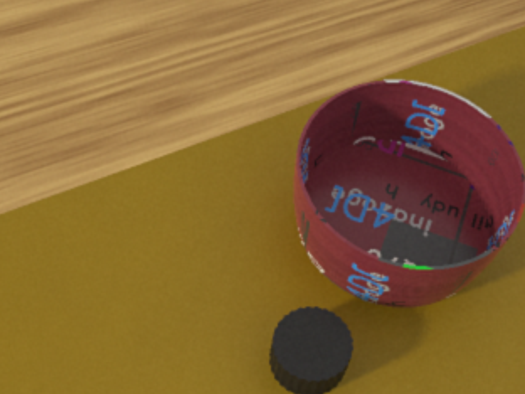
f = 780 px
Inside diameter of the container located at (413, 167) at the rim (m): 0.07
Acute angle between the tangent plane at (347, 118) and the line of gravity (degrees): 5
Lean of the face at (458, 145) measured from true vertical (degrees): 7
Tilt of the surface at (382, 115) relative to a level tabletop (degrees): 84
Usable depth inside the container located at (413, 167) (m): 0.03
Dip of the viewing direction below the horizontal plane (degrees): 55
